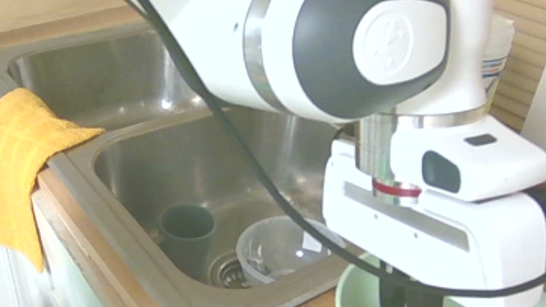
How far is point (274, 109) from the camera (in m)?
0.383
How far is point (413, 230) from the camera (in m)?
0.426
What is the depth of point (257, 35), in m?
0.345
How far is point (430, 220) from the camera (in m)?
0.411
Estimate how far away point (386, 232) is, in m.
0.455
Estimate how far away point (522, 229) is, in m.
0.358
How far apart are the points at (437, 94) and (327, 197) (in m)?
0.165
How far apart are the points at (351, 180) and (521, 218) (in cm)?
15.1
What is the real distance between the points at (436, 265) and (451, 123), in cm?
9.8
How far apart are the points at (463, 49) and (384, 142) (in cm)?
7.5
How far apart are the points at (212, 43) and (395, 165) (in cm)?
14.7
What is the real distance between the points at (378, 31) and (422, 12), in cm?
3.1
